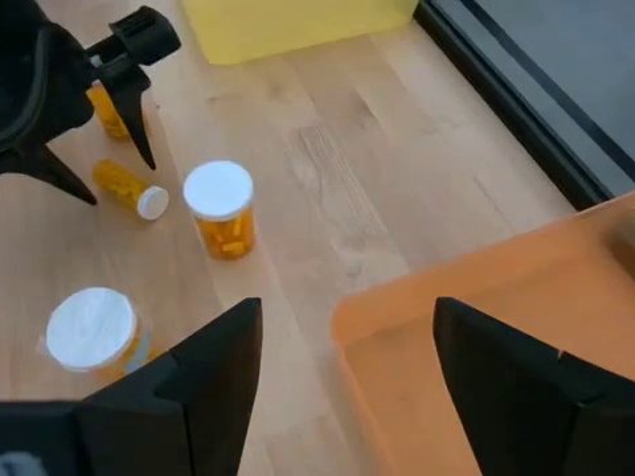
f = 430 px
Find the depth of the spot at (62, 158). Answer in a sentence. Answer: The spot at (62, 158) has a depth from the camera of 36.0 centimetres.
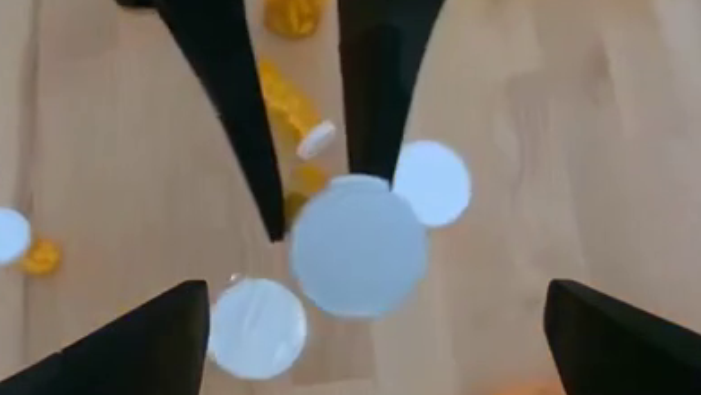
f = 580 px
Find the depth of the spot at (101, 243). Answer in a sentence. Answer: The spot at (101, 243) has a depth from the camera of 31.9 centimetres.
